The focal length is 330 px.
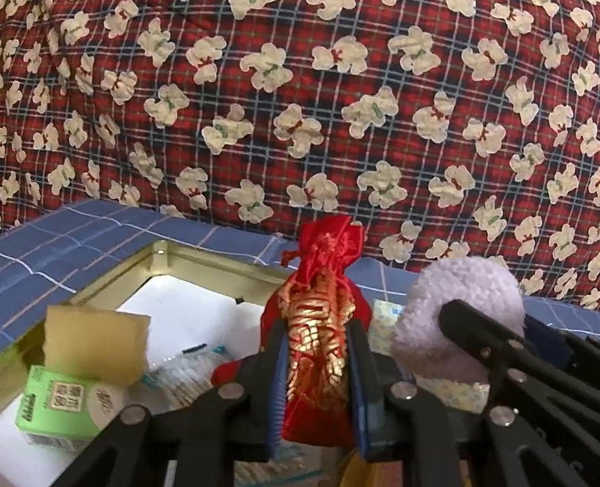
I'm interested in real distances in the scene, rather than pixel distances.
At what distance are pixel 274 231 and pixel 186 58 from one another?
30.4 cm

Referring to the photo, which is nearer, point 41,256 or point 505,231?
point 41,256

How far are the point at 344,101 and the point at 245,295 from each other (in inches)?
11.25

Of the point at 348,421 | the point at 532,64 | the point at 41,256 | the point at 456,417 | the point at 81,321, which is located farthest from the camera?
the point at 532,64

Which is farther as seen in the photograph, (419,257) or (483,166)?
(419,257)

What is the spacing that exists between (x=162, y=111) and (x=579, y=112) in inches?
27.58

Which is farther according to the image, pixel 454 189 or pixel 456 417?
pixel 454 189

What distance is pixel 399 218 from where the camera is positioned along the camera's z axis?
0.476 meters

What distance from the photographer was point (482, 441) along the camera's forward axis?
0.189 feet

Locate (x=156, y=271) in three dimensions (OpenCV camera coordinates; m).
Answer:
(-0.146, 0.028, 0.307)

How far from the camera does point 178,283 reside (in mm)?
311

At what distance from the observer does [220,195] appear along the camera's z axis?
1.600 ft

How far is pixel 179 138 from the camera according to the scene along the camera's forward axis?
44.9 centimetres

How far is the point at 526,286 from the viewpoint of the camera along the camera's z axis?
1.653ft

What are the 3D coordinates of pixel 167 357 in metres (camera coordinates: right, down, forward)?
(-0.101, 0.086, 0.220)

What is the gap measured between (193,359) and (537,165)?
0.561m

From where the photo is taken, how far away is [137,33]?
387mm

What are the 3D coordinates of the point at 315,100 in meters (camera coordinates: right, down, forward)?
(0.019, -0.196, 0.411)

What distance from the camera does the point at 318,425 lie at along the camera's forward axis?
9.0 centimetres

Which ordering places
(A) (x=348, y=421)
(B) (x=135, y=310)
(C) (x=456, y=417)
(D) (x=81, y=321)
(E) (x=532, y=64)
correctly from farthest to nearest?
1. (E) (x=532, y=64)
2. (B) (x=135, y=310)
3. (D) (x=81, y=321)
4. (A) (x=348, y=421)
5. (C) (x=456, y=417)

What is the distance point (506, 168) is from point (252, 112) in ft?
1.310

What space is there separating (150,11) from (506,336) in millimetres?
580

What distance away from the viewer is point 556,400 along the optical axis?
0.203 ft
